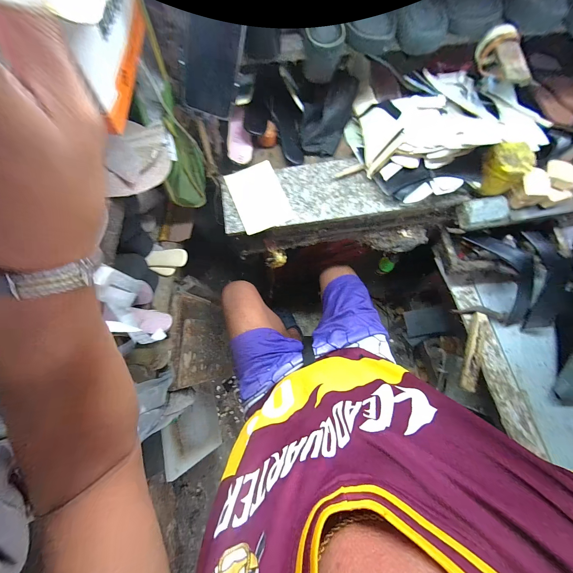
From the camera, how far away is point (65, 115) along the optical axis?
0.345ft

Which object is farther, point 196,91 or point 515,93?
point 515,93

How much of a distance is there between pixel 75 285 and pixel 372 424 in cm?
26.9

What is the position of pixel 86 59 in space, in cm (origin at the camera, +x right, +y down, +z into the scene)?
(-18.3, -20.8, 22.5)

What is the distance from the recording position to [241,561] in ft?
0.624

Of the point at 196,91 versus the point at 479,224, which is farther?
the point at 479,224

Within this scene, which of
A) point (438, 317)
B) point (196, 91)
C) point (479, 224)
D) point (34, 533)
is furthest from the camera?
point (438, 317)

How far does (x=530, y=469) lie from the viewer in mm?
171

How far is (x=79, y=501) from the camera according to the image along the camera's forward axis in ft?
0.666

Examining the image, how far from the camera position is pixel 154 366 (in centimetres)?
56.4

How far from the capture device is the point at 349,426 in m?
0.265

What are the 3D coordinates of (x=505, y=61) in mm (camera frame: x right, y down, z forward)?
(385, -395, 431)

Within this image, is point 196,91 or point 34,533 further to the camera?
point 196,91

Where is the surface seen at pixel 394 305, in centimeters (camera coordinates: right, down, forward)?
(49.2, 8.9, 112.1)

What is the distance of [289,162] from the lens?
607 millimetres

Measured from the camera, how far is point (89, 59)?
228 millimetres

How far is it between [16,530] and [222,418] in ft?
3.151

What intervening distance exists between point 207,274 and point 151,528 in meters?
0.805

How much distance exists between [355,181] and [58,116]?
0.576 m

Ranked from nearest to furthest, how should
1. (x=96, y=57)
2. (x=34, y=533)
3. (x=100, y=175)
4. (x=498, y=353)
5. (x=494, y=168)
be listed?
(x=100, y=175)
(x=34, y=533)
(x=96, y=57)
(x=494, y=168)
(x=498, y=353)

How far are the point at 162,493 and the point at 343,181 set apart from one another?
47.49 inches

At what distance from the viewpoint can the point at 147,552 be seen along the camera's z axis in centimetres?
19.9

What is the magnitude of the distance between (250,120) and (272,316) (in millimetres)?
546
